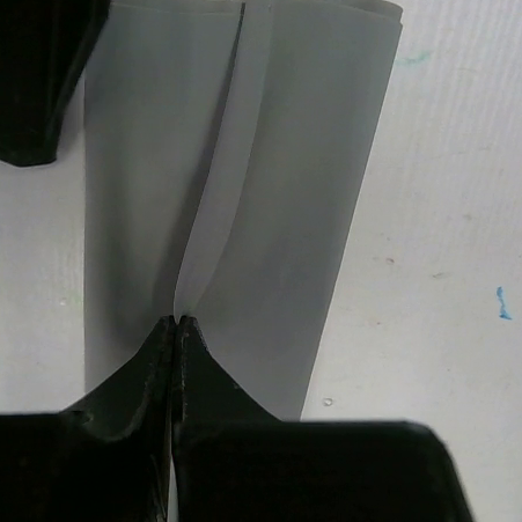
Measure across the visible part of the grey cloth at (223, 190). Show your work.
Actual size ~ 9.4 cm
Endpoints: (87, 156), (350, 222)
Size in the image = sqrt((350 - 87)**2 + (222 - 156)**2) = 271 px
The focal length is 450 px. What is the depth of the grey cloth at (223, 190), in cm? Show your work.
Depth = focal length * actual size / size in the image = 450 * 9.4 / 271 = 15.6 cm
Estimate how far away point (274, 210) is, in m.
0.16
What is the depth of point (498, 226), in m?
0.17
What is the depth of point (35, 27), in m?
0.09
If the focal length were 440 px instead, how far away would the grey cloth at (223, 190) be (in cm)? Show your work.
Depth = focal length * actual size / size in the image = 440 * 9.4 / 271 = 15.3 cm
